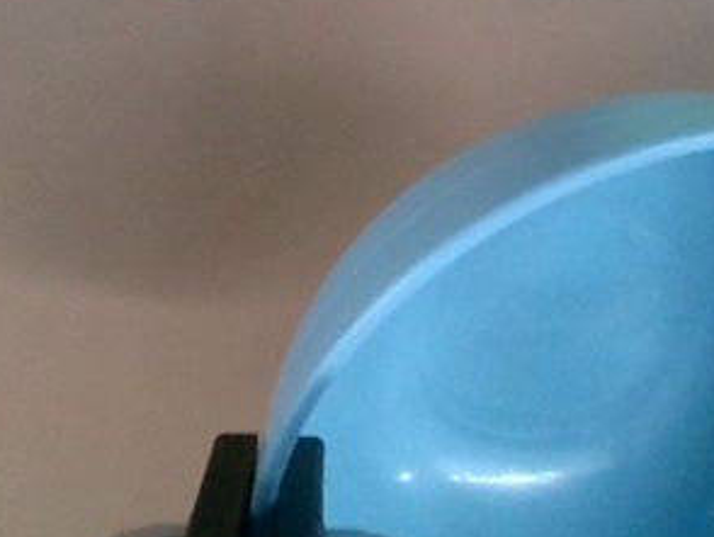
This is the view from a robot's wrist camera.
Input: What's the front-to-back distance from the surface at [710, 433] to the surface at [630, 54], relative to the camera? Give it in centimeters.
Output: ~9.6cm
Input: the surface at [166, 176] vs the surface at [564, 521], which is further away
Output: The surface at [166, 176]
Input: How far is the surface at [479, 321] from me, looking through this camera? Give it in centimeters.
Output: ~19.2cm
